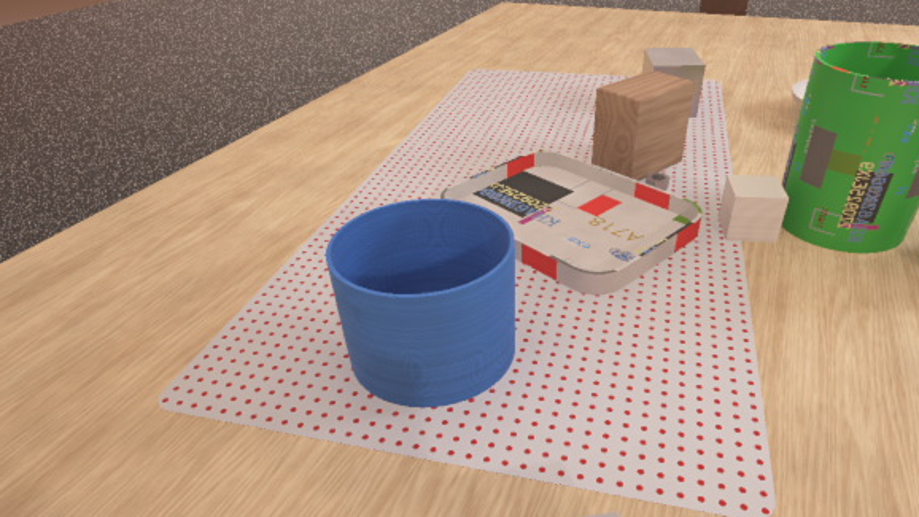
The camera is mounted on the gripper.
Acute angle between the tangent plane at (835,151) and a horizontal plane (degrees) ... 89 deg
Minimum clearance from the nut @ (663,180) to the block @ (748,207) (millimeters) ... 48 millimetres
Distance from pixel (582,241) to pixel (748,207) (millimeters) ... 105 millimetres
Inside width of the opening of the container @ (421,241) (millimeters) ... 83 millimetres
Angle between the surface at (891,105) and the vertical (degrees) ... 0 deg
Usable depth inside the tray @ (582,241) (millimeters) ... 12 millimetres
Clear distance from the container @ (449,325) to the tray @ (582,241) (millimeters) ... 47 millimetres
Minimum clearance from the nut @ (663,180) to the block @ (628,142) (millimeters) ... 6 millimetres
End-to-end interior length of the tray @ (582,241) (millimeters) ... 150 millimetres
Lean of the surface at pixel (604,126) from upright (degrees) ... 0 deg
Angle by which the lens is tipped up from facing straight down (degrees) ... 58 deg
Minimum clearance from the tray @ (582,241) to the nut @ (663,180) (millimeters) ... 18 millimetres
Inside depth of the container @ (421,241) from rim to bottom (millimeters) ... 57 millimetres
